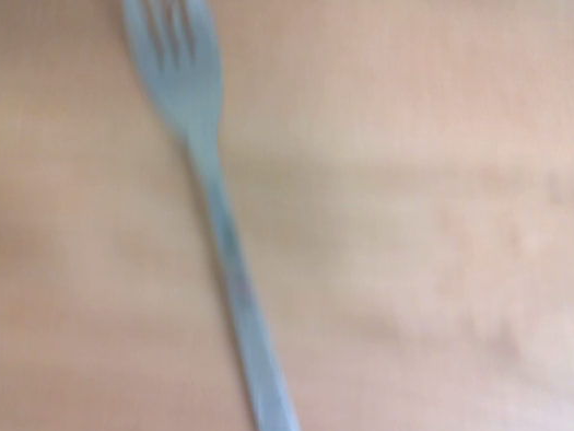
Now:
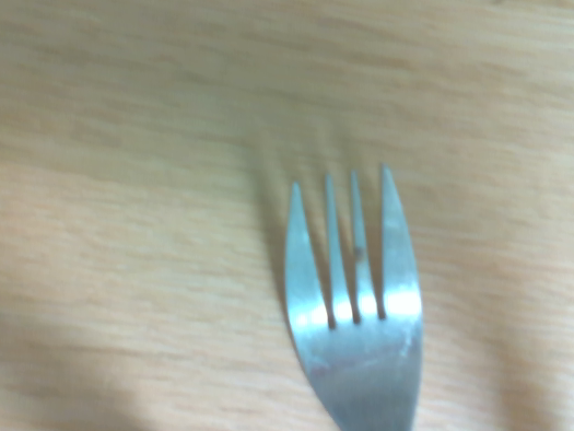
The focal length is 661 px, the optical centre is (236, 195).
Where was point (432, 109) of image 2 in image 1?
out of view
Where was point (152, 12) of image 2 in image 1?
out of view
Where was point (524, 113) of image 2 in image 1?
out of view
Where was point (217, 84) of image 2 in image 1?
out of view
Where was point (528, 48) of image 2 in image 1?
out of view
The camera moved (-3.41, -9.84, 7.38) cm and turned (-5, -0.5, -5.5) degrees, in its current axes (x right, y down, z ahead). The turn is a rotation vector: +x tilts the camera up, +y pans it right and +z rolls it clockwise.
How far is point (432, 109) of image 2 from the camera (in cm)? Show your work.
In image 1: out of view, so can't triangulate
Estimated depth: about 14.4 cm
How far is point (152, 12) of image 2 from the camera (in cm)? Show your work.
In image 1: out of view, so can't triangulate
Estimated depth: about 14.4 cm
